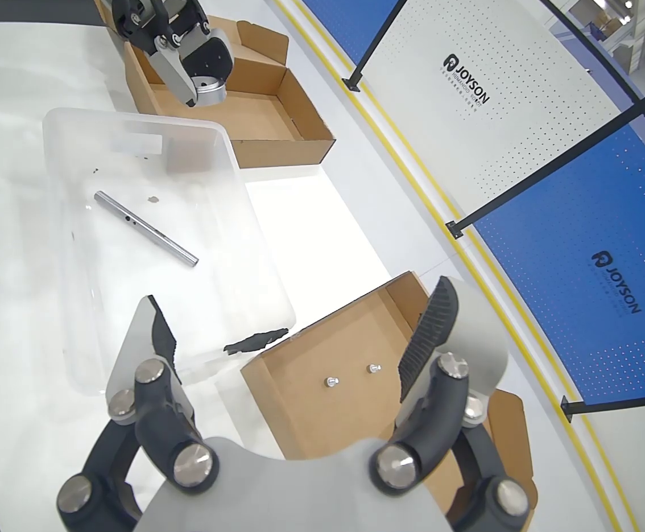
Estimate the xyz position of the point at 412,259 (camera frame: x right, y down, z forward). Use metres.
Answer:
(0.508, -0.015, 1.626)

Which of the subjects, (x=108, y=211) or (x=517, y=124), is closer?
(x=108, y=211)

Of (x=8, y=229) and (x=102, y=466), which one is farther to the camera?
(x=8, y=229)

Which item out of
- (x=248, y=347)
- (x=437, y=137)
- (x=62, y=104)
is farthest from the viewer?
(x=437, y=137)

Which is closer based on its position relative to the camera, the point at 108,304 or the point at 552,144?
the point at 108,304

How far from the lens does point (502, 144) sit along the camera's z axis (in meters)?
1.627

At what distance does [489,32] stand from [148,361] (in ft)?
6.955

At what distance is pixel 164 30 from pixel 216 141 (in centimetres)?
15.9

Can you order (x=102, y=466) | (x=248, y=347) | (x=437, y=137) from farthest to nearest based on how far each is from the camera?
(x=437, y=137) > (x=248, y=347) > (x=102, y=466)

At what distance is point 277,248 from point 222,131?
0.189 meters

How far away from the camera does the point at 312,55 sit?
2.146 metres

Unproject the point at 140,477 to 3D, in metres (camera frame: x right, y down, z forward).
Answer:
(-0.172, 0.202, 0.236)

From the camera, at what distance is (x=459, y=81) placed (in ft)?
5.467

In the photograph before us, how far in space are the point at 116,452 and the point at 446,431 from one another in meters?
0.086

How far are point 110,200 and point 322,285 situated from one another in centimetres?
32.1

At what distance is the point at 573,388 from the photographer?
5.471ft

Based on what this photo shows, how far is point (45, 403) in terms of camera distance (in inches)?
8.79

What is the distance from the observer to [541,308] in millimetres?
1694

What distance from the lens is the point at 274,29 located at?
79.34 inches

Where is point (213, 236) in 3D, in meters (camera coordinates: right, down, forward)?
(-0.163, -0.037, 0.387)

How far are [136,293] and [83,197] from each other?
0.146 metres

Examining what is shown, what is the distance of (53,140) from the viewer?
254 mm

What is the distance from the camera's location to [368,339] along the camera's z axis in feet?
1.456
